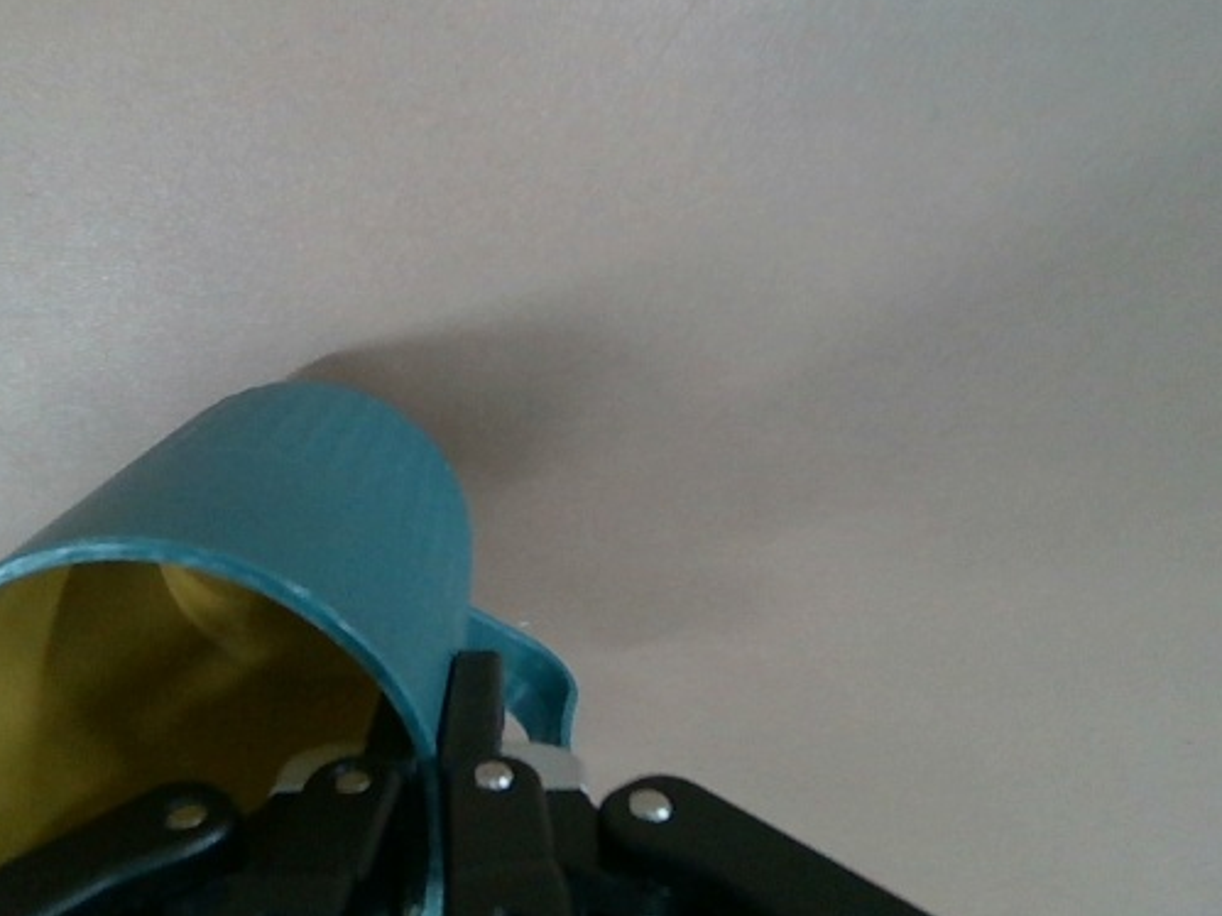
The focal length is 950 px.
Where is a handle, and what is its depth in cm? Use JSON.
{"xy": [542, 694], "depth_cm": 20.8}
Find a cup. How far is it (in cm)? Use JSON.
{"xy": [216, 620], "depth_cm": 22.7}
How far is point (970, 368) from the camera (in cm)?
22.5
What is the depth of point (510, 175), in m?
0.222
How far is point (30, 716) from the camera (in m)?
0.170
